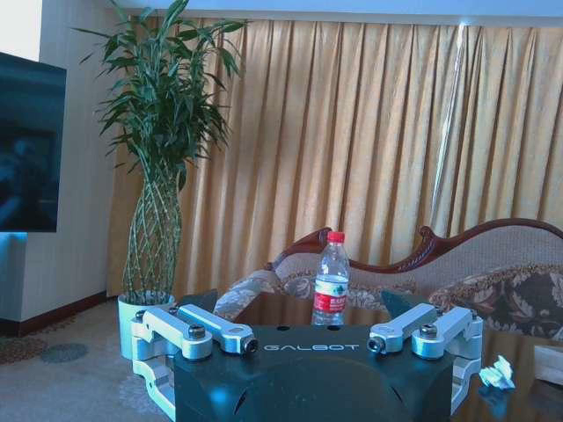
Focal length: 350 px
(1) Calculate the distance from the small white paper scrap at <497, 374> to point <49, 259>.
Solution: ~8.6 feet.
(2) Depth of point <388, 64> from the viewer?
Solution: ~8.2 feet.
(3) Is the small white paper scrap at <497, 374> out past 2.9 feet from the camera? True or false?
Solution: False.
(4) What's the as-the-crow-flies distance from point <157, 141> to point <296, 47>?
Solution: ~4.4 feet.
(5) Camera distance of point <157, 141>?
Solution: ~6.5 feet.
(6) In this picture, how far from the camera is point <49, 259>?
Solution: ~7.7 feet.
